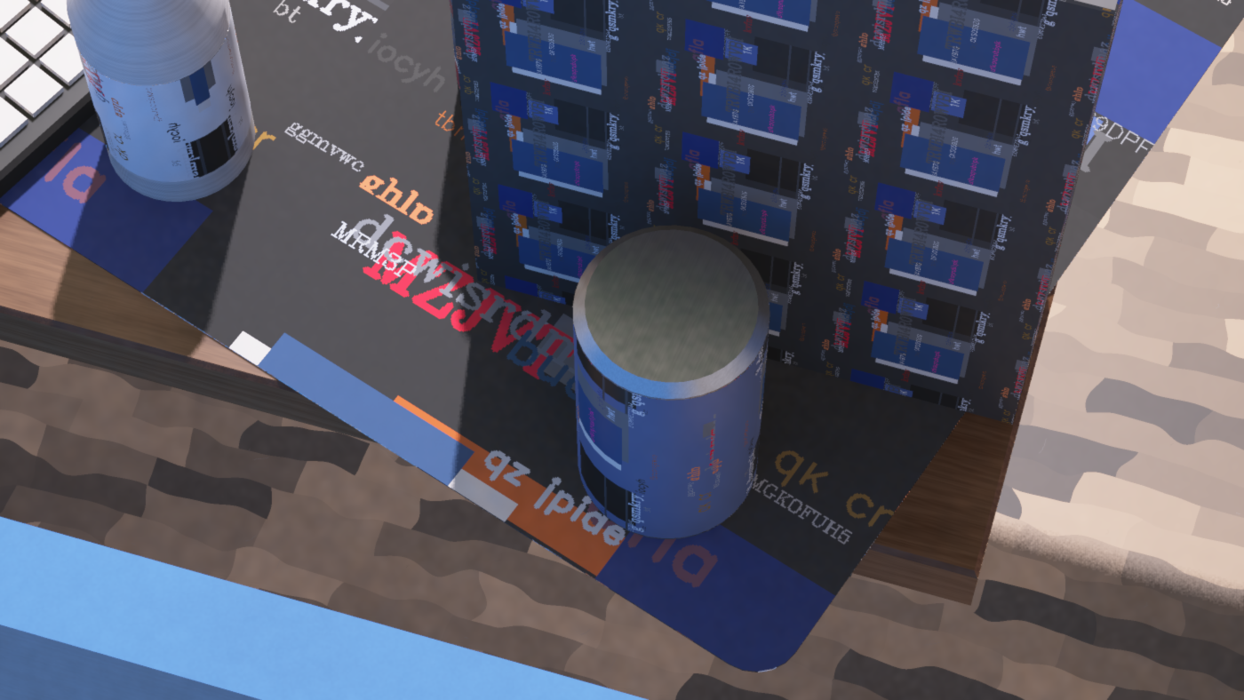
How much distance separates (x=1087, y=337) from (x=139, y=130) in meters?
0.942

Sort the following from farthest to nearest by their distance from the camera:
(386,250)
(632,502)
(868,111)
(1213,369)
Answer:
1. (1213,369)
2. (386,250)
3. (632,502)
4. (868,111)

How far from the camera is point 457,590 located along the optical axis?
1.860 meters

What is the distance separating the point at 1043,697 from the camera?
1.827 metres

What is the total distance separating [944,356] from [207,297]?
28.0 cm

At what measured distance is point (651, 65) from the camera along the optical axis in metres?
0.987

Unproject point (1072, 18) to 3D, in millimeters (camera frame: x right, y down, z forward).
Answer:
(132, -98, 895)

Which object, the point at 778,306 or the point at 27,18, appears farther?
the point at 27,18

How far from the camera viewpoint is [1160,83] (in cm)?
119.8

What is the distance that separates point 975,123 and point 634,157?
135 millimetres

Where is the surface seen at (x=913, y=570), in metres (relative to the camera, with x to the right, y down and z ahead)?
(0.107, 0.081, 1.114)

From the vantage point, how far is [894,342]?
1.101 metres

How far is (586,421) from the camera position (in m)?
1.056

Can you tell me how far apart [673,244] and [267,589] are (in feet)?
2.908

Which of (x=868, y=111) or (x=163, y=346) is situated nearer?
(x=868, y=111)

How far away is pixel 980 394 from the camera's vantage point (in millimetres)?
1116

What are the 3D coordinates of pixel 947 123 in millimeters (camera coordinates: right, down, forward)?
(103, -72, 964)

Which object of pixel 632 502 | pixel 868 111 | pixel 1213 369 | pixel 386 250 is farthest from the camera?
pixel 1213 369

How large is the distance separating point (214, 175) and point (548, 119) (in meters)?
0.185

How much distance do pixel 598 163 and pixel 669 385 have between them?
95 mm

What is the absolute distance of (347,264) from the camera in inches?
45.72

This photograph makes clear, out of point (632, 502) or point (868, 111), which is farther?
point (632, 502)

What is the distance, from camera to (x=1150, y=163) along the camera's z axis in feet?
6.558
